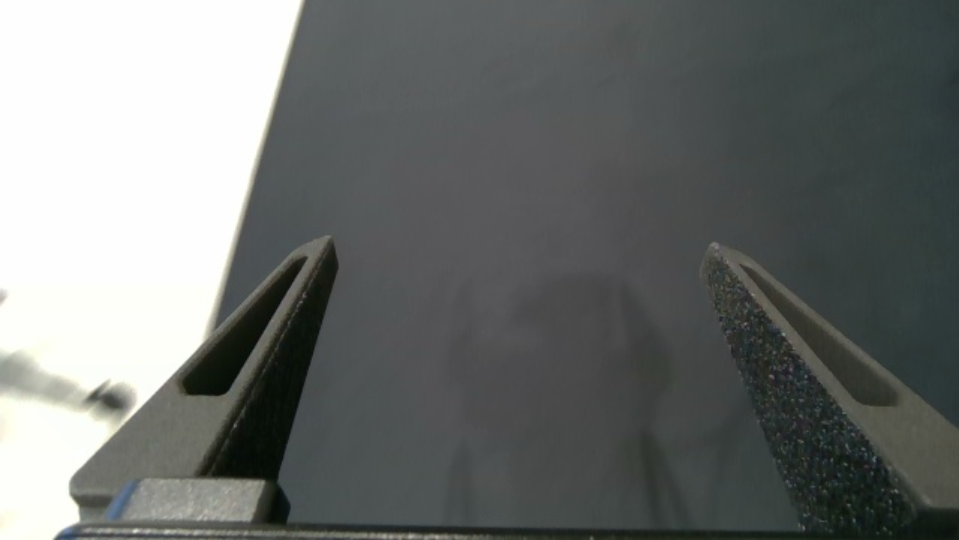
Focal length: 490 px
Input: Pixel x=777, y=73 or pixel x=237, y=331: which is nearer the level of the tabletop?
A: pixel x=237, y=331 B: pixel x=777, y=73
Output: B
